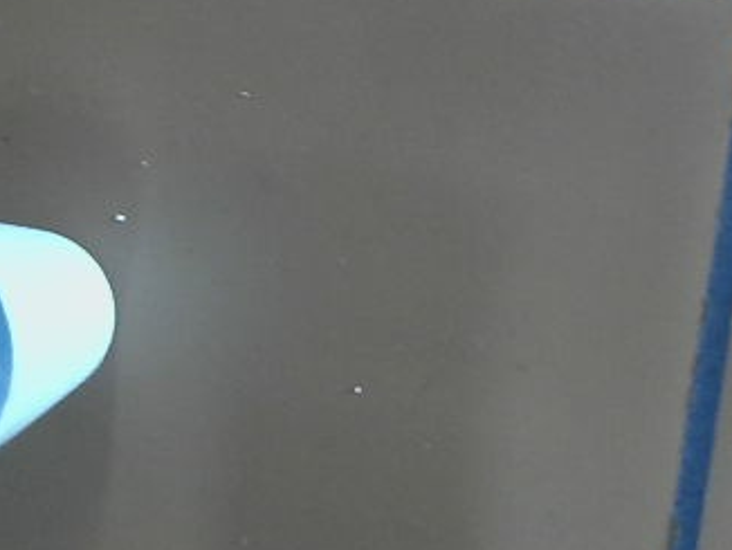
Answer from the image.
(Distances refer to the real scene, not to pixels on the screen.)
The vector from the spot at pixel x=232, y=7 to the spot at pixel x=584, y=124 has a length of 13 cm.
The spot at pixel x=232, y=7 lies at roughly 36 cm from the camera.
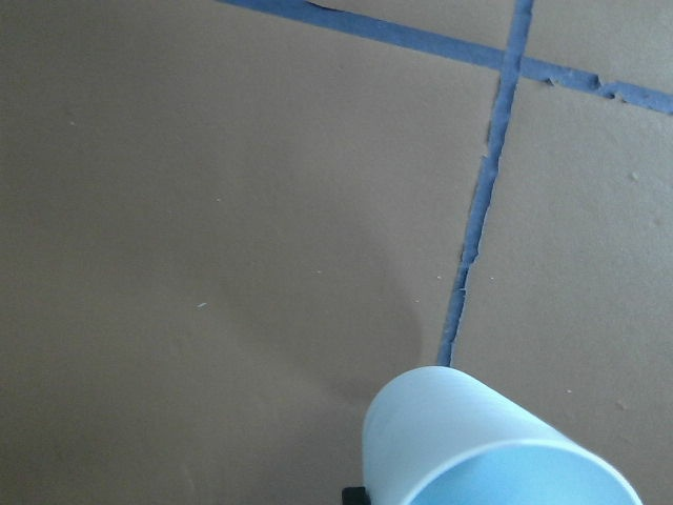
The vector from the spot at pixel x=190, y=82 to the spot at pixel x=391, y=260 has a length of 13 cm.
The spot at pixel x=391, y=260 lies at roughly 24 cm from the camera.
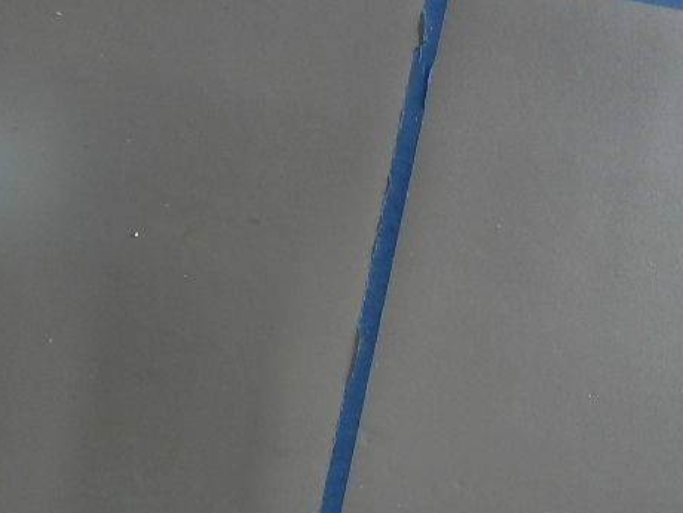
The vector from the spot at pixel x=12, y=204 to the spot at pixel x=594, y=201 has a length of 27 cm.
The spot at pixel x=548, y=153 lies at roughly 31 cm from the camera.
